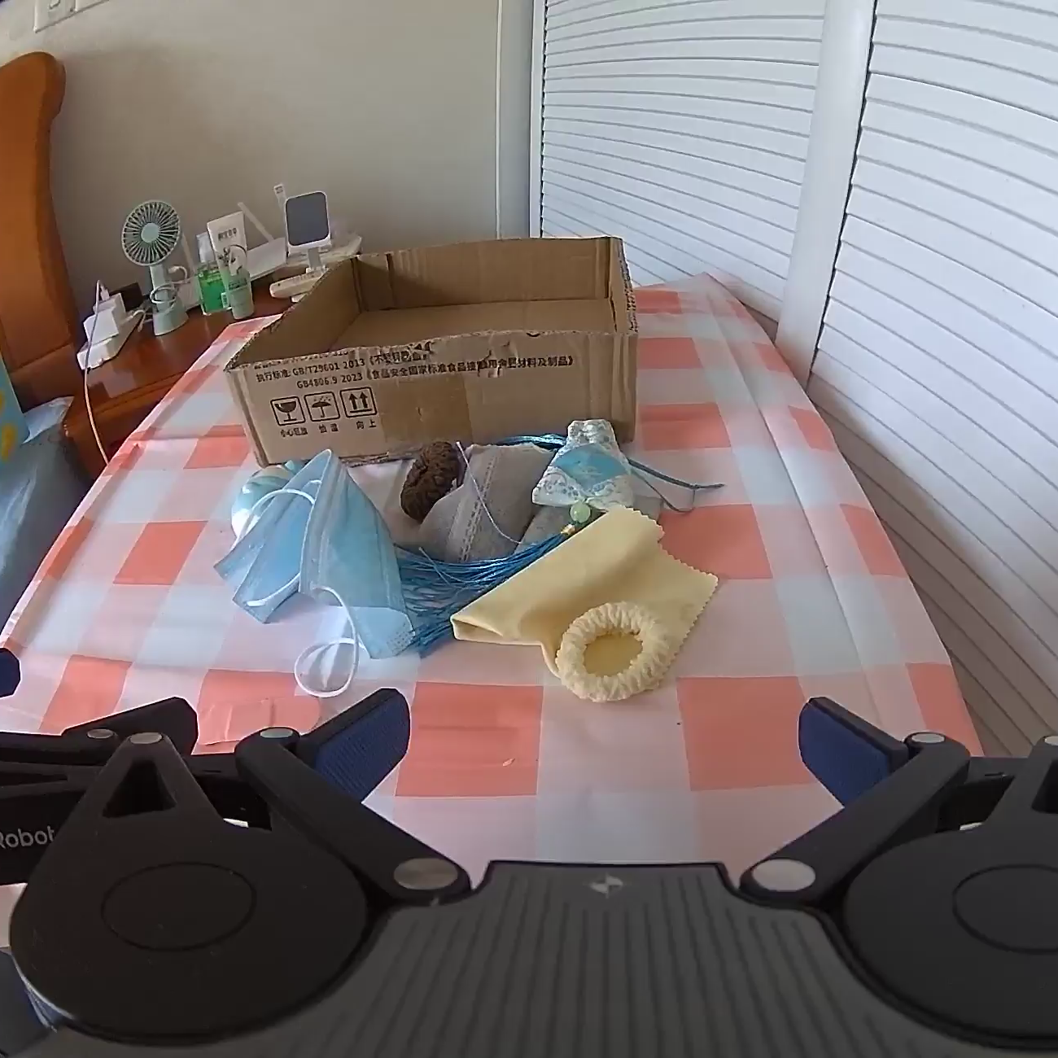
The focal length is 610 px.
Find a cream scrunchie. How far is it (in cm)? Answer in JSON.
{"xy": [647, 670], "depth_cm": 24.2}
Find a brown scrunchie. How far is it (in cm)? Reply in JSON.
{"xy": [434, 472], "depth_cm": 30.5}
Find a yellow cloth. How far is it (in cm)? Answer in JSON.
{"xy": [615, 560], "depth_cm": 26.9}
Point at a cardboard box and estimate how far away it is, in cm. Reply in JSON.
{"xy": [403, 351], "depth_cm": 31.3}
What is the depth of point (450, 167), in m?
0.927
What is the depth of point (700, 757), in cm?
22.6
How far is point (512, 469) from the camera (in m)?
0.310
